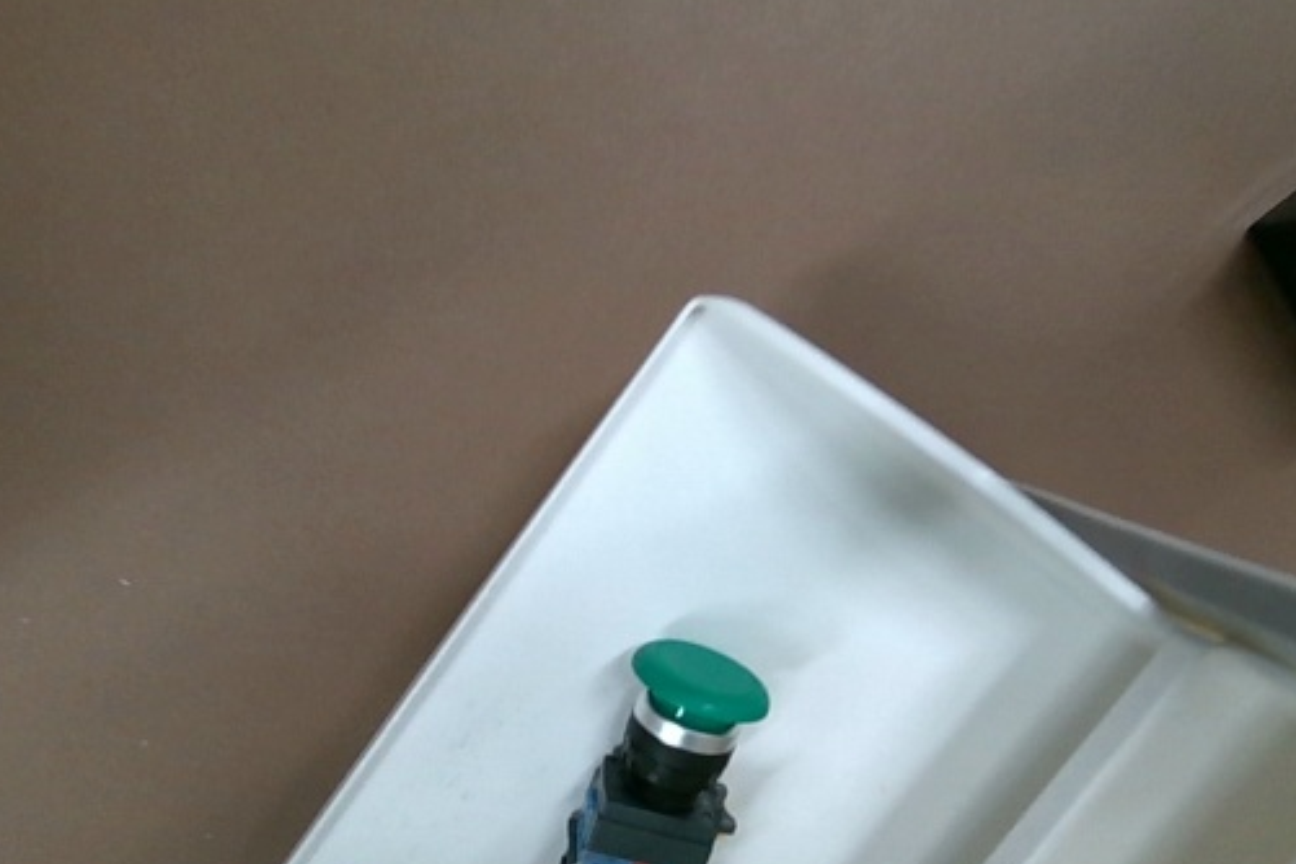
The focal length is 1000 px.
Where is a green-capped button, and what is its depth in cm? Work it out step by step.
Pixel: (707, 691)
Endpoints: (635, 659), (765, 717)
Apparent size = √((765 - 635)² + (717 - 659)²) = 142 px
True size ≈ 3.6 cm
Distance = focal length × true size / apparent size = 1000 × 3.6 / 142 = 25.4 cm
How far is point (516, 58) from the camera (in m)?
0.316
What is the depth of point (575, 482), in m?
0.260
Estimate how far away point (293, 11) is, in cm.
30.4
